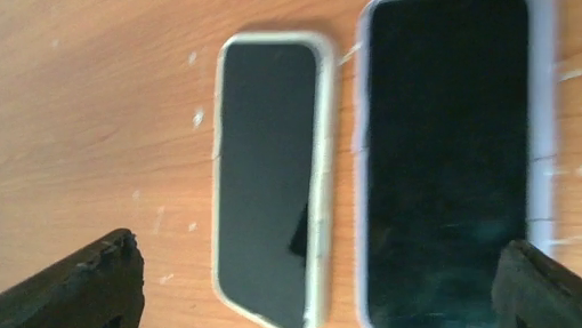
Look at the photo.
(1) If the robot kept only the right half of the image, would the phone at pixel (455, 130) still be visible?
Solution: yes
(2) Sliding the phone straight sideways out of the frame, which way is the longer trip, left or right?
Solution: left
